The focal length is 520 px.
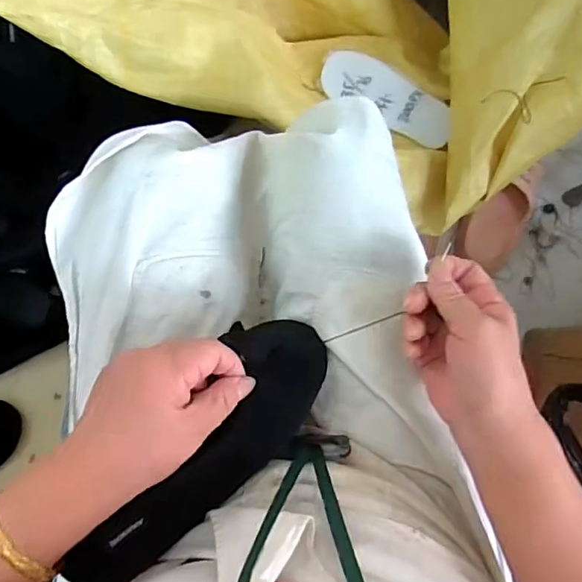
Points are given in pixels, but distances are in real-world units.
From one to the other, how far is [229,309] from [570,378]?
0.466 metres

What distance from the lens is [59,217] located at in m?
0.448

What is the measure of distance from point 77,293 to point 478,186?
492 mm

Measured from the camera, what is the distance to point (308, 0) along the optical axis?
29.13 inches

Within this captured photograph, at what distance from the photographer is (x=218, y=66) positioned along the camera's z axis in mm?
606

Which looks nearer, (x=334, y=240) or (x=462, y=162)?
(x=334, y=240)

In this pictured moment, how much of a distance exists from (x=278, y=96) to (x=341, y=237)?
0.281m

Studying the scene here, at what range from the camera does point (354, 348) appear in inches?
16.00

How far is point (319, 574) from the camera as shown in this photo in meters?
0.277

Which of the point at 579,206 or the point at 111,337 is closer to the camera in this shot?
the point at 111,337

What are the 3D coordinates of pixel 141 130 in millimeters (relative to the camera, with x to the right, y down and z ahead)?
(-132, -143, 465)

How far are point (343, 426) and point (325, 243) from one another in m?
0.145

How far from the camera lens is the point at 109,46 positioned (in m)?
0.597

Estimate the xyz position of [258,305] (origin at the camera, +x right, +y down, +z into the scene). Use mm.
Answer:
(-31, 14, 507)

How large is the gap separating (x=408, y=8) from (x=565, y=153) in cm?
41.6

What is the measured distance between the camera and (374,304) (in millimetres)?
409

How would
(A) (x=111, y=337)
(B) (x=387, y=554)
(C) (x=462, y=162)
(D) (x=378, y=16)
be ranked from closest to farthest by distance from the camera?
(B) (x=387, y=554) < (A) (x=111, y=337) < (C) (x=462, y=162) < (D) (x=378, y=16)

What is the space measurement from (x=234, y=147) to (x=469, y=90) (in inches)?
13.05

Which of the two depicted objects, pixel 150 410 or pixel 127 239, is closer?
pixel 150 410

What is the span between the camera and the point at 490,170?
0.652 meters

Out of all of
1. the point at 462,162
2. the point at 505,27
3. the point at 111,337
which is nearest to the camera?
the point at 111,337

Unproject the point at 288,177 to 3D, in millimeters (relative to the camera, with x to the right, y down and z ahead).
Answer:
(-2, -98, 451)

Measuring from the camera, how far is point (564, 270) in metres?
0.887
